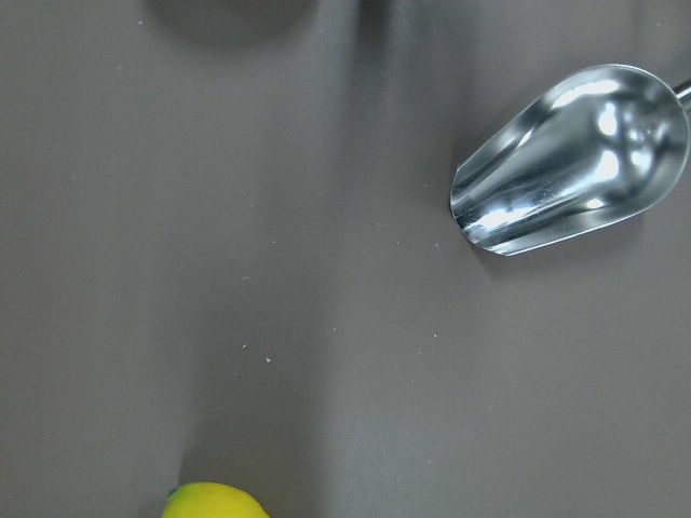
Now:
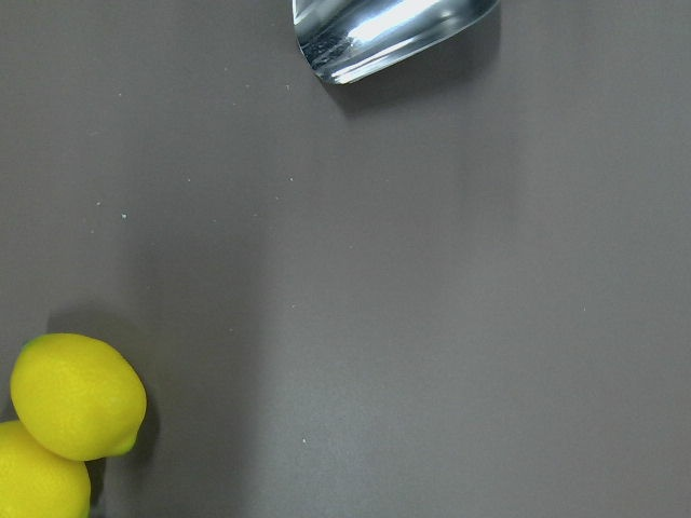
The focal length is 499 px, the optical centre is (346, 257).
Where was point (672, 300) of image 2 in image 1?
out of view
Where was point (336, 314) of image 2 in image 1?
[472, 472]
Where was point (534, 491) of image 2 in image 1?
out of view
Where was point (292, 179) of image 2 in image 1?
[435, 335]
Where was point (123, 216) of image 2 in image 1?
[268, 360]
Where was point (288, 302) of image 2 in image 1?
[425, 457]
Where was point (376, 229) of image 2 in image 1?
[516, 389]
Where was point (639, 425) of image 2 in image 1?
out of view
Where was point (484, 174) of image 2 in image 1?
[624, 341]
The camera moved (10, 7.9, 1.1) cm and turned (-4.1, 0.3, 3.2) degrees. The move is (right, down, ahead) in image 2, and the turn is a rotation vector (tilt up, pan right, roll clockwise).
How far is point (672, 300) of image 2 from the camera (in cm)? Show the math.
Same point in image 1: out of view, so can't triangulate
Estimated depth: about 33.8 cm
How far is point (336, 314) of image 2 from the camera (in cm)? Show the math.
Same point in image 1: (472, 472)
Lens distortion: small
With the camera's turn undone = (472, 472) rotated by (4.1, -0.3, -3.2) degrees = (476, 424)
Shift in x = 476 - 336 = 140 px
Pixels from centre = 476 - 346 = 130 px
Depth = (focal length * move right - pixels from centre * move ahead) / shift = (499 * 10 - 130 * 1.1) / 140 = (4990 - 143) / 140 = 4847 / 140 = 34.6 cm
